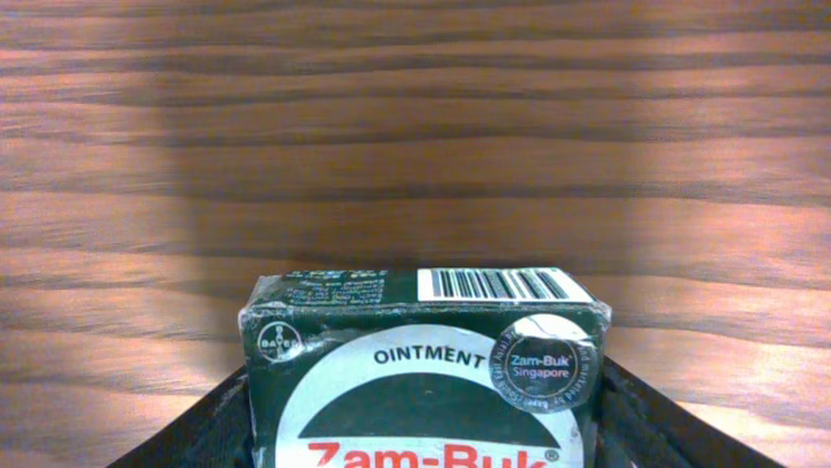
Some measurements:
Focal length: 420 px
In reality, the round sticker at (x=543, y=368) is 2 centimeters wide.
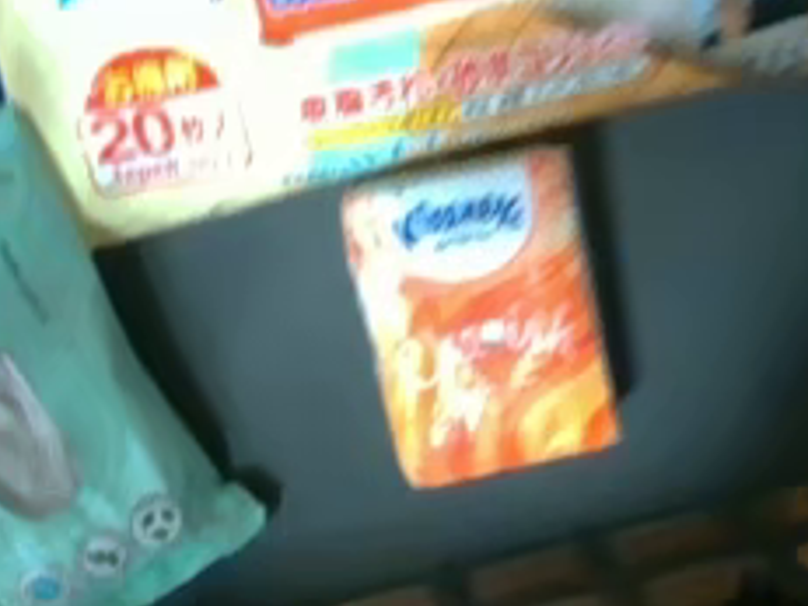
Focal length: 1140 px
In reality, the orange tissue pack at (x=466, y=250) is 5 centimeters wide.
